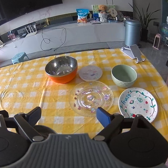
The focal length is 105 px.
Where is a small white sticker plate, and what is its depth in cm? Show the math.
Pixel: (90, 72)
Opposite edges: (78, 74), (102, 72)
Apparent size = √((102 - 78)² + (74 - 72)²) = 24 px
Actual size ≈ 9.9 cm
Distance = focal length × actual size / apparent size = 105 × 9.9 / 24 = 43.3 cm
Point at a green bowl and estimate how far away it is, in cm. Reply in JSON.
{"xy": [124, 76], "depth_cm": 36.2}
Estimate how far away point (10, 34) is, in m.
1.676
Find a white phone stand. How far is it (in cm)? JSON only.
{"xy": [133, 51], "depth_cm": 43.2}
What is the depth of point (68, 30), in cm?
139.3
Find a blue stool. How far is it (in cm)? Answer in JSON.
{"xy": [20, 57], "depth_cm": 133.4}
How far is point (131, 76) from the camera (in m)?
0.342
